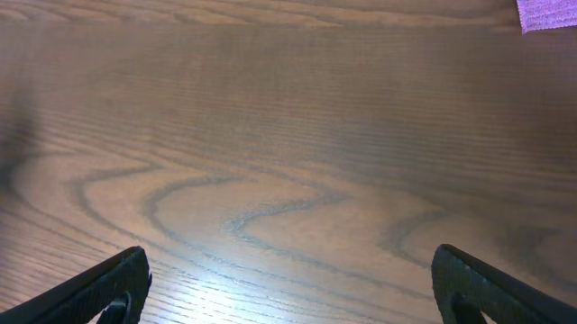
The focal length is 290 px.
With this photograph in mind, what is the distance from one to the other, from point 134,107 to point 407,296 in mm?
332

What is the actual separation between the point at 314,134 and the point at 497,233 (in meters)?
0.171

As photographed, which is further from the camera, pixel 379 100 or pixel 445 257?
pixel 379 100

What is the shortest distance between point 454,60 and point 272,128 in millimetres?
184

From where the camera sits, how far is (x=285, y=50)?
31.2 cm

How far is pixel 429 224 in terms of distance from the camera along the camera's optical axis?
9.48 inches

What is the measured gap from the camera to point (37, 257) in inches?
11.97

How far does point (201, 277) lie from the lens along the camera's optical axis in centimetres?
26.6

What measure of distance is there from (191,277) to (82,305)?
0.704ft

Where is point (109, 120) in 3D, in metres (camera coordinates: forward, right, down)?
(0.333, -0.202, -0.047)

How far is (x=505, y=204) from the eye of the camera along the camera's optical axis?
0.234 metres

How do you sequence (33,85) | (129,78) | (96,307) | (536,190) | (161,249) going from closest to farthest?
(96,307), (536,190), (161,249), (129,78), (33,85)

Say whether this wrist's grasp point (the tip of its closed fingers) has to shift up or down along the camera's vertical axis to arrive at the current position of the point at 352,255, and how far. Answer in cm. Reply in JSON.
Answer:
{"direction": "down", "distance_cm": 4.5}

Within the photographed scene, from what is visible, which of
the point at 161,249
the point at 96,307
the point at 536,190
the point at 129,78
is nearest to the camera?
the point at 96,307

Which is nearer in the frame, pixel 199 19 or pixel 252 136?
pixel 252 136

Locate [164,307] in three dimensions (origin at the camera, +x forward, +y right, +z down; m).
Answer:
(0.265, -0.111, 0.134)

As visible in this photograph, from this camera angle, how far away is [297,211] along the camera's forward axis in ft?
0.868

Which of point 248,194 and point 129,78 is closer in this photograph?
point 248,194

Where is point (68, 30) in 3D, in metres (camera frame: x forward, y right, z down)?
(0.385, -0.289, -0.174)

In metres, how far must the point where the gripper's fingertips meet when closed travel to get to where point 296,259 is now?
0.168

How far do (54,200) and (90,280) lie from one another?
0.321m

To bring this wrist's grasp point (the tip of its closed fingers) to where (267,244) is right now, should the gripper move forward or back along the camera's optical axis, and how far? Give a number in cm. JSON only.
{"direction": "forward", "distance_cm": 16.7}

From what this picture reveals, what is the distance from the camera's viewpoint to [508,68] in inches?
10.27

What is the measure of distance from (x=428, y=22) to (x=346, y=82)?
0.102 m

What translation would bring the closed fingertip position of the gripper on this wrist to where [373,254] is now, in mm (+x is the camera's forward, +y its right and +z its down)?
(148, 73, 43)

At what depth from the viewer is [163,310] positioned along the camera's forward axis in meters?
0.264

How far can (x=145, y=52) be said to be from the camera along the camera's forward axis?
348 mm
